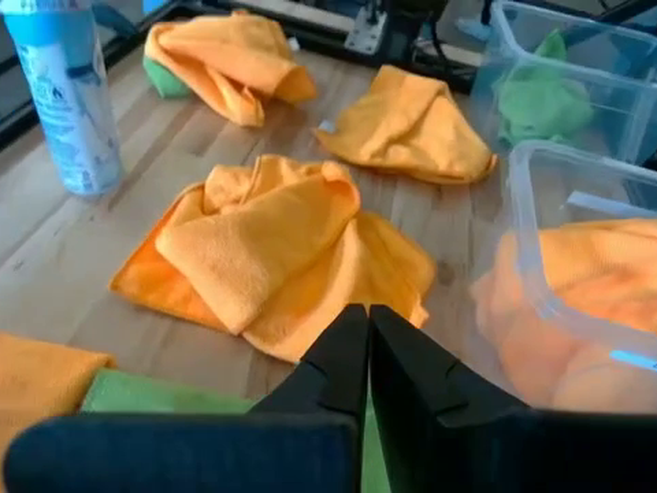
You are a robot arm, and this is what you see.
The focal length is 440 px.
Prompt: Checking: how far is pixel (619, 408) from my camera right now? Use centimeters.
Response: roughly 30.7 cm

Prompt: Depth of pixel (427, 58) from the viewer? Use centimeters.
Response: roughly 74.5 cm

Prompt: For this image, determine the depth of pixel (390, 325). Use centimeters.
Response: roughly 9.0 cm

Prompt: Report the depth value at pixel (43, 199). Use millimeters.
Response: roughly 423 mm

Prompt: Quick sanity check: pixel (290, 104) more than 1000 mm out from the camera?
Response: nope

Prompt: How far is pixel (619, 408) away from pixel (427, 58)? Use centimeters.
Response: roughly 61.6 cm

